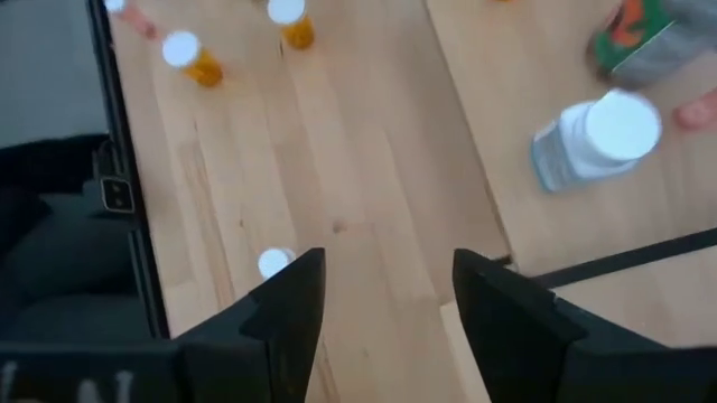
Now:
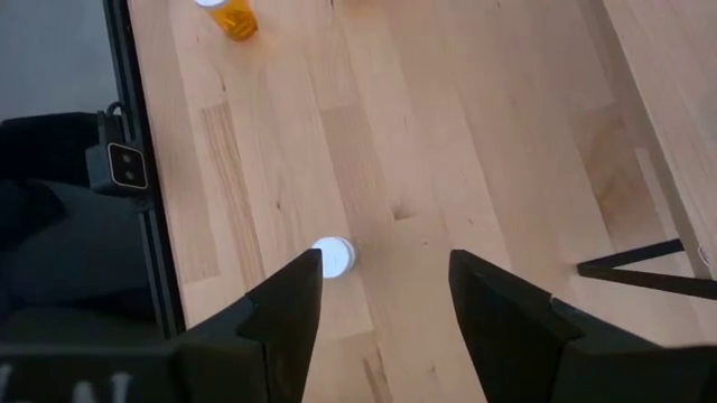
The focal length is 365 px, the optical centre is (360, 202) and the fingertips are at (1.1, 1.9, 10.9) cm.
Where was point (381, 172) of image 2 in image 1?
[323, 195]
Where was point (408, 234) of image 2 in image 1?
[344, 244]
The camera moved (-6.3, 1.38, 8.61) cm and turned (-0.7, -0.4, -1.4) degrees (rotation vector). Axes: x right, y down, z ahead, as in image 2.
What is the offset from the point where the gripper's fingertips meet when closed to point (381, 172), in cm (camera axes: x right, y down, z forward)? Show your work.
Match in image 1: (323, 195)
Lens distortion: small
Without the rotation = (323, 195) rotated by (0.7, 0.4, 1.4) degrees = (326, 190)
Parallax in x = 326 − 381 = -55 px
Pixels from centre = 326 − 360 = -34 px
Depth = (focal length × move right − pixels from centre × move ahead) ÷ parallax = (365 × (-6.3) − (-34) × 8.61) ÷ (-55) = (-2299.5 − (-292.74)) ÷ (-55) = -2006.76 ÷ (-55) = 36.5 cm
Right of the camera = (x − centre x) × depth ÷ focal length = (381 − 360) × 36.5 ÷ 365 = 2.1 cm
Down from the camera = (y − centre y) × depth ÷ focal length = (172 − 202) × 36.5 ÷ 365 = -3.0 cm
Offset = (right, down, depth) − fingertips = (2.1, -3.0, 36.5) − (1.1, 1.9, 10.9) = (1.0, -4.9, 25.6) cm
Between the fingers? no
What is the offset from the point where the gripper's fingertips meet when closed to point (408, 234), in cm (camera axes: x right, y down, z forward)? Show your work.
Match in image 1: (344, 244)
Lens distortion: small
Without the rotation = (344, 244) rotated by (0.7, 0.4, 1.4) degrees = (346, 239)
Parallax in x = 346 − 408 = -62 px
Pixels from centre = 346 − 360 = -14 px
Depth = (focal length × move right − pixels from centre × move ahead) ÷ parallax = (365 × (-6.3) − (-14) × 8.61) ÷ (-62) = (-2299.5 − (-120.54)) ÷ (-62) = -2178.96 ÷ (-62) = 35.1 cm
Right of the camera = (x − centre x) × depth ÷ focal length = (408 − 360) × 35.1 ÷ 365 = 4.6 cm
Down from the camera = (y − centre y) × depth ÷ focal length = (234 − 202) × 35.1 ÷ 365 = 3.1 cm
Offset = (right, down, depth) − fingertips = (4.6, 3.1, 35.1) − (1.1, 1.9, 10.9) = (3.5, 1.2, 24.2) cm
Between the fingers? no
